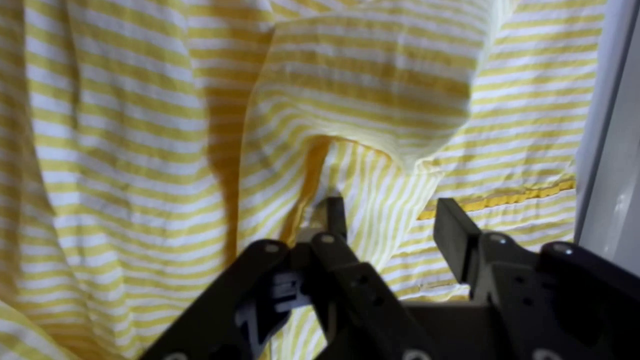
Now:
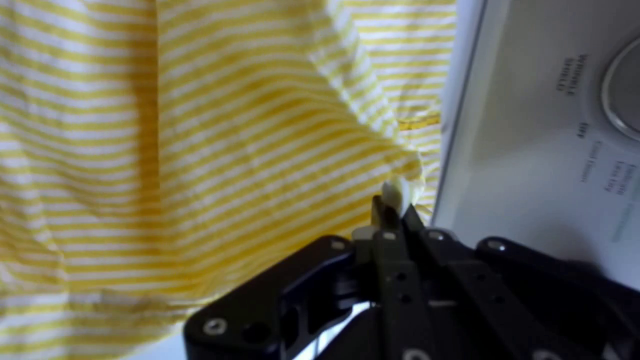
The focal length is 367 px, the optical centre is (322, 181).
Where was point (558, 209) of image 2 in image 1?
out of view
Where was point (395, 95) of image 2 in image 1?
[519, 158]
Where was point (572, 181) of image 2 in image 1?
out of view
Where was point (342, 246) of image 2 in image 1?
on the gripper
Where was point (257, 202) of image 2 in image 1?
hidden
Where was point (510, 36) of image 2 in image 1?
out of view
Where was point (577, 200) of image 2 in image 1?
out of view
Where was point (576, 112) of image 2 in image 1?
out of view
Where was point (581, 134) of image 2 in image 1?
out of view
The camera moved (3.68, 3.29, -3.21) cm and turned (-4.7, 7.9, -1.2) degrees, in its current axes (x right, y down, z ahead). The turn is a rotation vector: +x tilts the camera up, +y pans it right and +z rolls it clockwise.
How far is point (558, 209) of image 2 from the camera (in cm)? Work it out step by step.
In image 1: out of view, so can't triangulate
Estimated depth ≈ 26.7 cm
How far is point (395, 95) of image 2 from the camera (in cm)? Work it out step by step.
In image 1: (519, 158)
Lens distortion: small
Corrected for the turn = (519, 158) rotated by (4.7, -7.9, 1.2) degrees = (460, 133)
Shift in x = 460 - 395 = 65 px
Pixels from centre = 460 - 322 = 138 px
Depth = (focal length · move right - pixels from centre · move ahead) / shift = (367 · 3.68 - 138 · (-3.21)) / 65 = (1350.56 - (-442.98)) / 65 = 1793.54 / 65 = 27.6 cm
